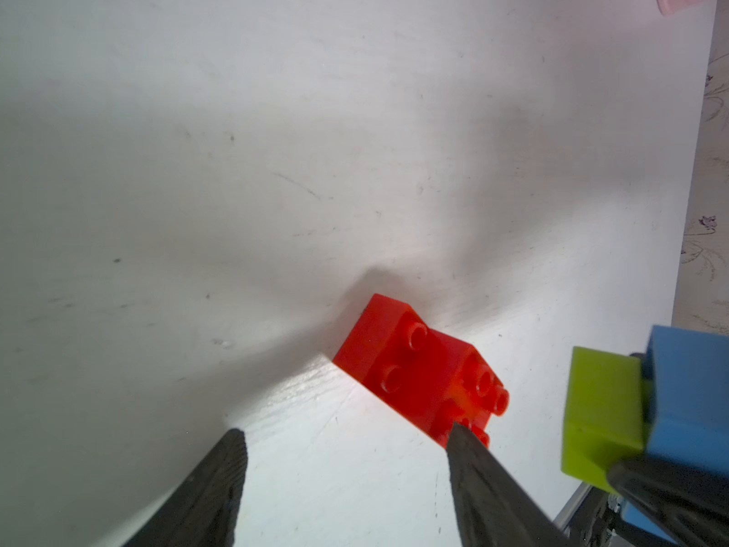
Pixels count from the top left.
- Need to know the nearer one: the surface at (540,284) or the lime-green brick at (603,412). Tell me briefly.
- The lime-green brick at (603,412), I think.
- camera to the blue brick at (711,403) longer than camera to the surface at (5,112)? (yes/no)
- yes
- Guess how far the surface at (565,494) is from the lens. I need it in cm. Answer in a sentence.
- Its depth is about 29.4 centimetres.
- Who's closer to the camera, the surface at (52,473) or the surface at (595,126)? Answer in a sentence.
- The surface at (52,473) is closer.
